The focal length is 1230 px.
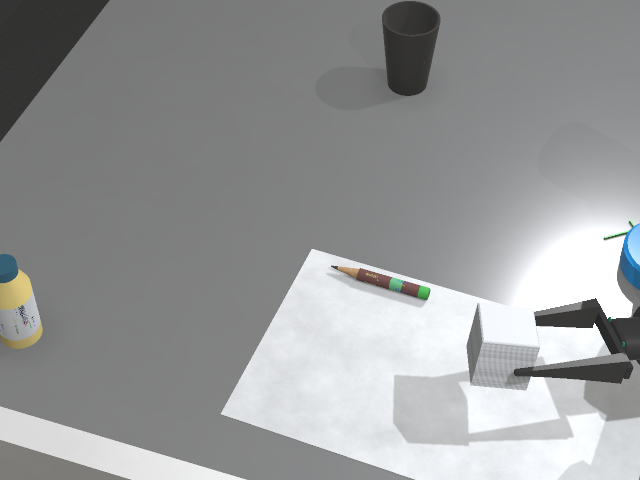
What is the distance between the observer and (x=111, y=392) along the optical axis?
1.327 metres

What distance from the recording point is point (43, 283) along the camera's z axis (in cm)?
143.5

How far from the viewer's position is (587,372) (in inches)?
44.71

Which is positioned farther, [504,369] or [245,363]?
[245,363]

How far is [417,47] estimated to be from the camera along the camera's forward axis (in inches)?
62.72

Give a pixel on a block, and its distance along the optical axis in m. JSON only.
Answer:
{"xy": [501, 346], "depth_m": 1.113}

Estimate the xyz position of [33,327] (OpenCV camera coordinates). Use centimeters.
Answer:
(-31.6, 9.7, 135.8)

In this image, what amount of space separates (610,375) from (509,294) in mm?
290

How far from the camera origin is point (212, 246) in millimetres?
1474

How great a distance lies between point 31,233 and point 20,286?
0.616 feet

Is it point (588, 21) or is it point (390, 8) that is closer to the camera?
point (390, 8)

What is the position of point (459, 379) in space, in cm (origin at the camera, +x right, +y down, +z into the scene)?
(15.1, 15.1, 133.7)

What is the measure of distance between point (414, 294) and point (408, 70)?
1.179 ft

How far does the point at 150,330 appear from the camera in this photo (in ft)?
4.546

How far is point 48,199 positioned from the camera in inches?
60.22

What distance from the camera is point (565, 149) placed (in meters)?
1.590

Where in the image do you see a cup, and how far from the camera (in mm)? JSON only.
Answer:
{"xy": [409, 49], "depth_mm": 1595}

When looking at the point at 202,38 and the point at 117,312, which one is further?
the point at 202,38

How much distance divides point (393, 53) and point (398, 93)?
0.070 metres
